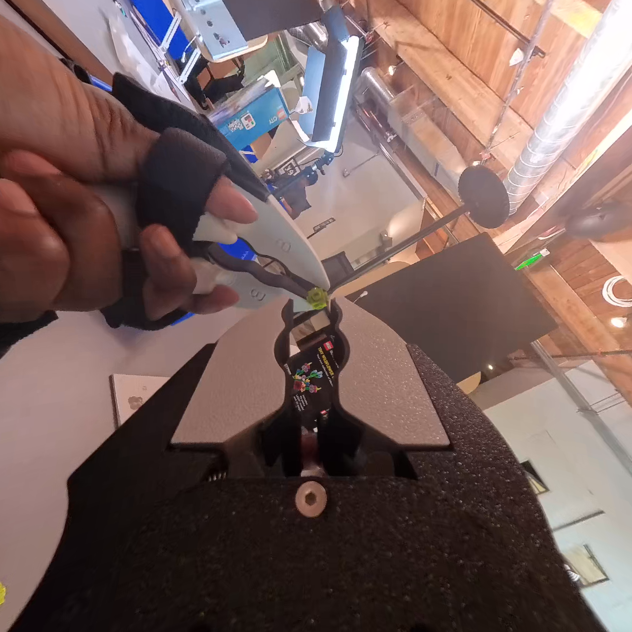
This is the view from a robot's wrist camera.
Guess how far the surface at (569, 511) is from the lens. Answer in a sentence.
The distance between the lens and the surface at (569, 511) is 11.8 feet.
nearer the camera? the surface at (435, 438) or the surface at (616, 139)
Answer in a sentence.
Of the surface at (435, 438) and the surface at (616, 139), the shallower in depth is the surface at (435, 438).
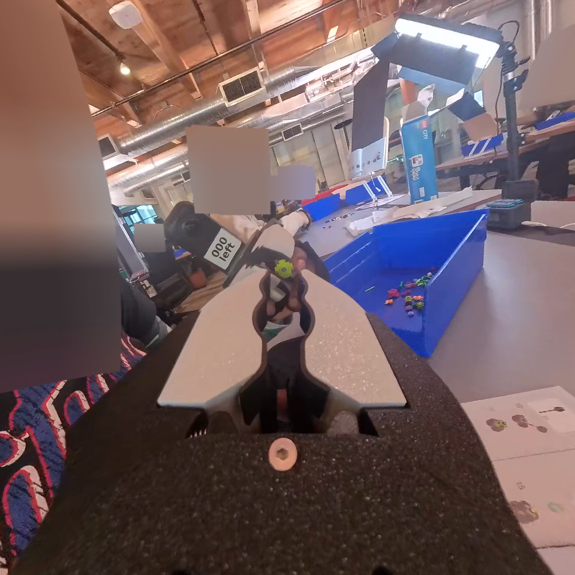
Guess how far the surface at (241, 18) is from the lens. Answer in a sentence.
The distance between the lens and the surface at (241, 18) is 11.3 feet.
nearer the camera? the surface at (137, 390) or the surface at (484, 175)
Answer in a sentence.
Of the surface at (137, 390) and the surface at (484, 175), the shallower in depth is the surface at (137, 390).
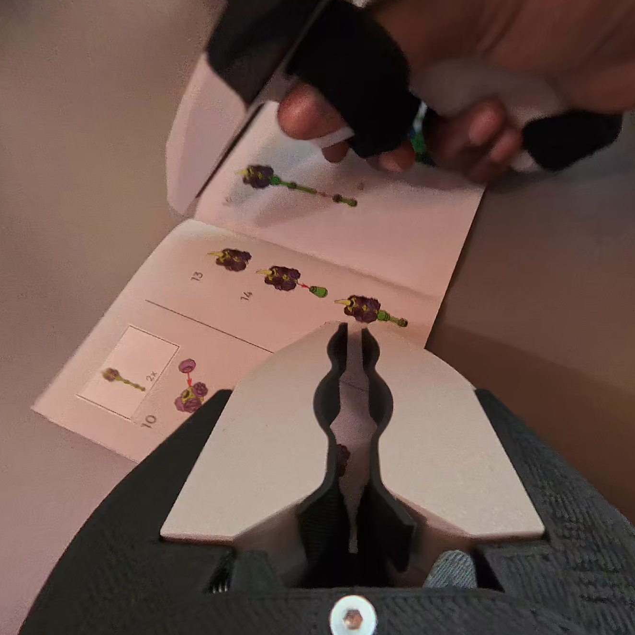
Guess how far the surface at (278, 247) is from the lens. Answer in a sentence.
The distance between the lens and the surface at (278, 247) is 0.6 feet.
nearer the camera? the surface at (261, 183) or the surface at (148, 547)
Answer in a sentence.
Of the surface at (261, 183) and the surface at (148, 547), the shallower in depth is the surface at (148, 547).
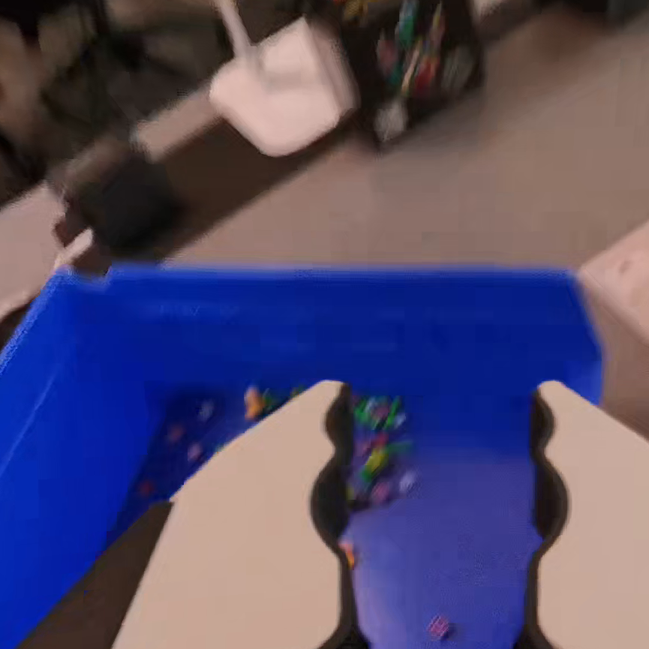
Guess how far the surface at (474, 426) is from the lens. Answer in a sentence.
The distance between the lens and the surface at (474, 426) is 1.1 feet.
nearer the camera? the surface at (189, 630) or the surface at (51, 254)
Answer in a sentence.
Of the surface at (189, 630) and the surface at (51, 254), the shallower in depth is the surface at (189, 630).
